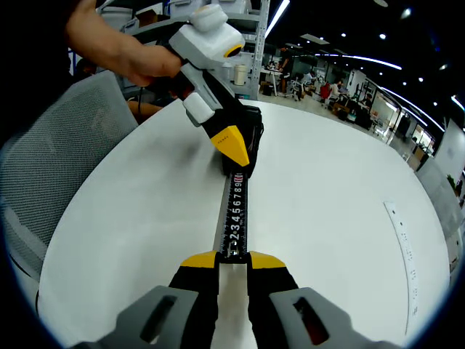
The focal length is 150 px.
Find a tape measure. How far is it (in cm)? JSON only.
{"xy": [233, 245], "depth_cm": 12.1}
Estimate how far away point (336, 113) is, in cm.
336.1
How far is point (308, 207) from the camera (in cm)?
18.7
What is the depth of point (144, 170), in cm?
20.9
